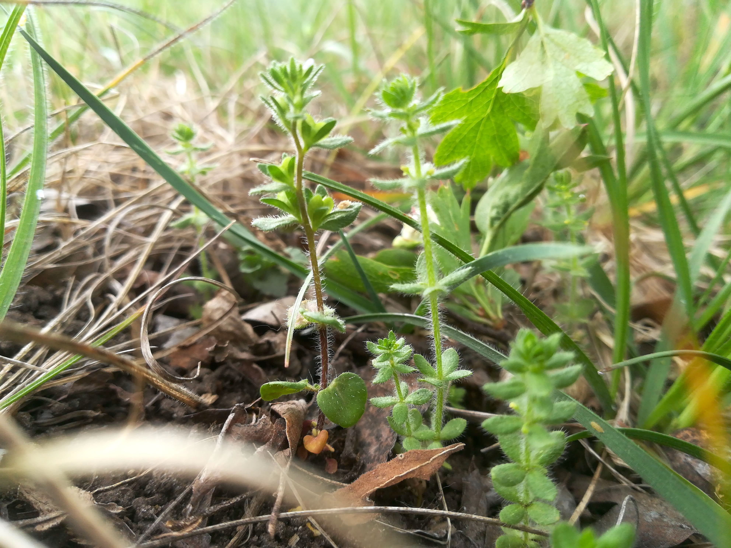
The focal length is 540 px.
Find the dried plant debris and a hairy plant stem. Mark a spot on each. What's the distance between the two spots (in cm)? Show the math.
Dried plant debris: pixel (389, 477), depth: about 9.1 cm
Hairy plant stem: pixel (316, 270), depth: about 9.3 cm
Gap in the image plane: about 3.7 cm
Depth gap = 9.3 - 9.1 = 0.2 cm
Straight-line distance = sqrt(gap in the image plane^2 + depth gap^2) = sqrt(3.7^2 + 0.2^2) = 3.7 cm
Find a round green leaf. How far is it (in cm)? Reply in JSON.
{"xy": [343, 400], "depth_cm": 9.2}
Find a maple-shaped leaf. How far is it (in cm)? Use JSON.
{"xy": [482, 127], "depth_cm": 11.5}
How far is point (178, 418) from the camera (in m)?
0.103
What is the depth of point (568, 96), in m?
0.102
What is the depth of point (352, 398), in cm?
9.3
